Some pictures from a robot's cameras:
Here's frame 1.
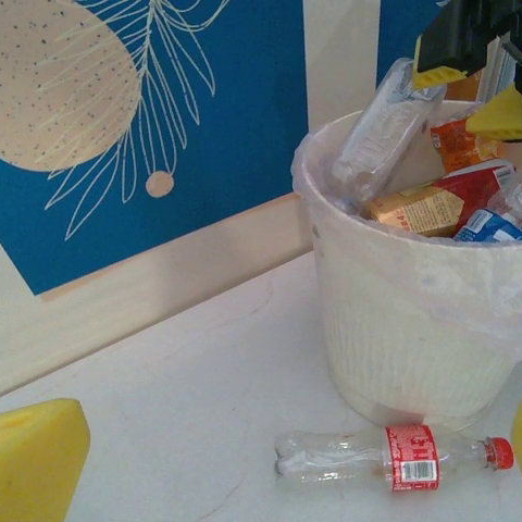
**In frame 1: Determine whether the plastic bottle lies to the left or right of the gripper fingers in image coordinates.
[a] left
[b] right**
b

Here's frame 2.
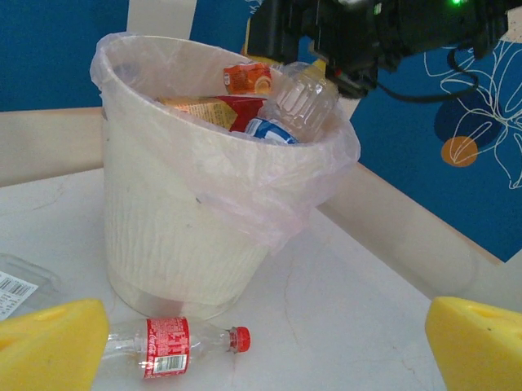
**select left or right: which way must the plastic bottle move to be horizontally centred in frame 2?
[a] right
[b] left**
a

